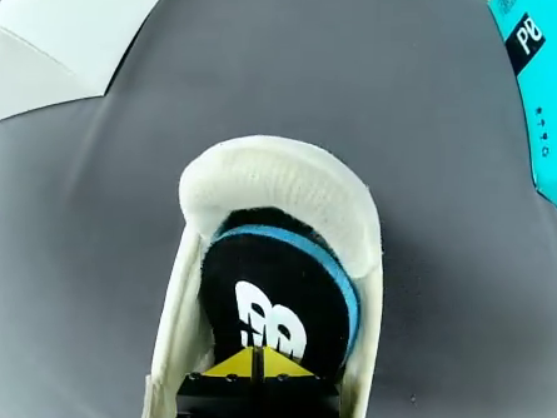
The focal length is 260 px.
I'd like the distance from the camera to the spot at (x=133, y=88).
0.190 metres.

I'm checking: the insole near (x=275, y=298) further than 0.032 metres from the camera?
Yep.

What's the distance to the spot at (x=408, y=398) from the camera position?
0.134 metres.

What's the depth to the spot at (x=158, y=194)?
0.172 metres.

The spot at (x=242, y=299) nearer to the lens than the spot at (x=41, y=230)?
Yep.

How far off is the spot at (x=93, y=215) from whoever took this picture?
0.176 metres.

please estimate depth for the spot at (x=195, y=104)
0.180 metres.

